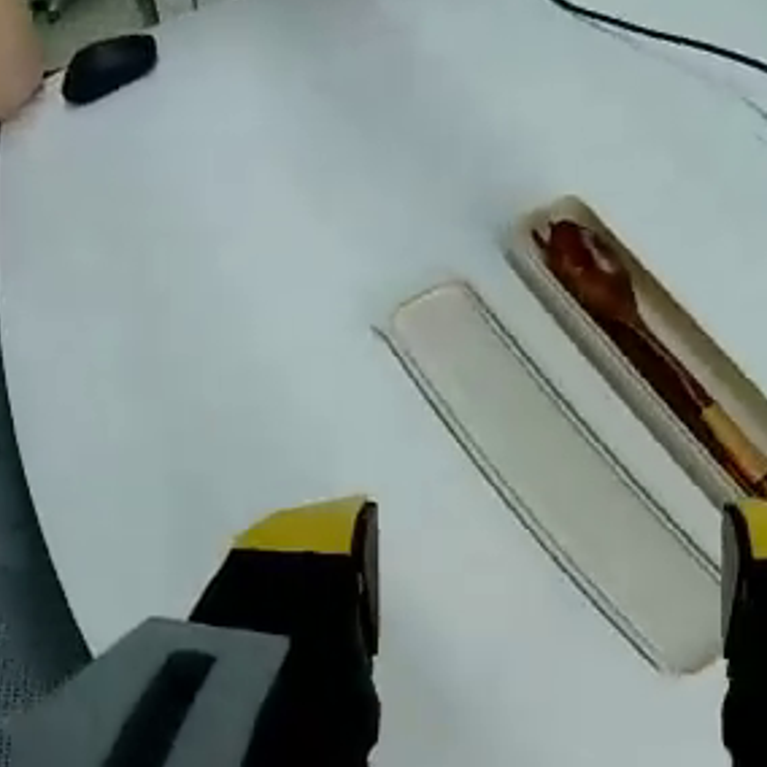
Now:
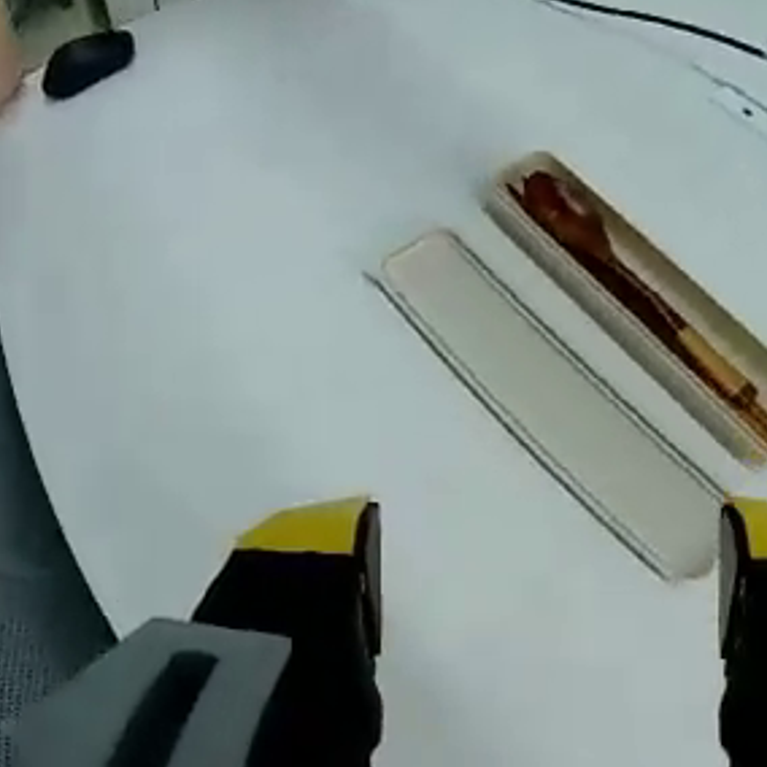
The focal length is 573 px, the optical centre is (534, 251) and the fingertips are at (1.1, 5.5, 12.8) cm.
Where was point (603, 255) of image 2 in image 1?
[628, 319]
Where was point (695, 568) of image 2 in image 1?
[693, 663]
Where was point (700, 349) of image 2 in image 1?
[724, 429]
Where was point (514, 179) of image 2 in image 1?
[540, 225]
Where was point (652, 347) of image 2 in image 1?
[671, 424]
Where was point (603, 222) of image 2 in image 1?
[631, 281]
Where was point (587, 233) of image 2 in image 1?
[613, 295]
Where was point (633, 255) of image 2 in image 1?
[660, 318]
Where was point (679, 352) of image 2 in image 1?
[700, 432]
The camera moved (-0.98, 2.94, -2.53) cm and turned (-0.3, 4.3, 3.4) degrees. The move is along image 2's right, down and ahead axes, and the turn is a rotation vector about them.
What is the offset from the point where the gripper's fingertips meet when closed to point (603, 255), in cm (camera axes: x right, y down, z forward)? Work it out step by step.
Same point in image 1: (628, 319)
Lens distortion: small
Corrected for the turn = (628, 319) rotated by (0.3, -4.3, -3.4) degrees = (588, 311)
Parallax in y = 311 − 255 = 56 px
Pixels from centre = 311 − 251 = 60 px
Depth = (focal length × move down − pixels from centre × move ahead) ÷ parallax = (573 × 2.94 − 60 × (-2.53)) ÷ 56 = (1684.62 − (-151.8)) ÷ 56 = 1836.42 ÷ 56 = 32.8 cm
Right of the camera = (x − centre x) × depth ÷ focal length = (603 − 534) × 32.8 ÷ 573 = 3.9 cm
Down from the camera = (y − centre y) × depth ÷ focal length = (255 − 251) × 32.8 ÷ 573 = 0.2 cm
Offset = (right, down, depth) − fingertips = (3.9, 0.2, 32.8) − (1.1, 5.5, 12.8) = (2.8, -5.3, 20.0) cm
Would the fingertips close on that exact spot? no
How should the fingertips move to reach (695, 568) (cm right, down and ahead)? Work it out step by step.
Same point in image 1: (693, 663)
Lens distortion: too large to triangulate
Estimated depth ≈ 23.5 cm
Right of the camera ≈ 7.6 cm
Down from the camera ≈ 15.1 cm
Offset = (right, down, depth) − fingertips = (7.6, 15.1, 23.5) − (1.1, 5.5, 12.8) = (6.5, 9.6, 10.7) cm
Would the fingertips close on that exact spot? no
